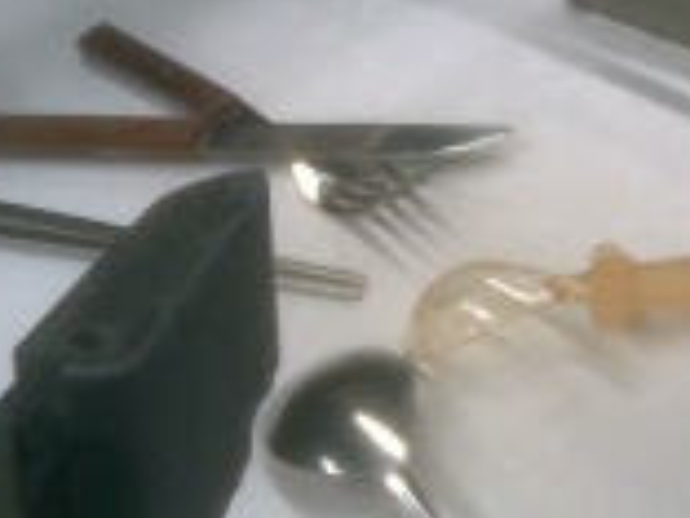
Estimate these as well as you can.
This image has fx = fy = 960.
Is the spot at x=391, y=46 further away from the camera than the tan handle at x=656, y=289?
yes
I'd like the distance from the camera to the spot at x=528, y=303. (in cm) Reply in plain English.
In this image, the depth of the spot at x=528, y=303 is roughly 24.4 centimetres.
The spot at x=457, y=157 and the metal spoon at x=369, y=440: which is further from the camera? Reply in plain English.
Out of the spot at x=457, y=157 and the metal spoon at x=369, y=440, the one further from the camera is the spot at x=457, y=157.
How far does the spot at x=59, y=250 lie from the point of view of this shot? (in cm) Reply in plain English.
The spot at x=59, y=250 is at a depth of 32.0 centimetres.
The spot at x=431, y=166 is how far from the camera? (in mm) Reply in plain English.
Looking through the camera, the spot at x=431, y=166 is about 290 millimetres away.
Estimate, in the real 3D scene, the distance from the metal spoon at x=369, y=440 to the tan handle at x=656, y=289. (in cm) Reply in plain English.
The segment joining the metal spoon at x=369, y=440 and the tan handle at x=656, y=289 has a length of 7.4 centimetres.
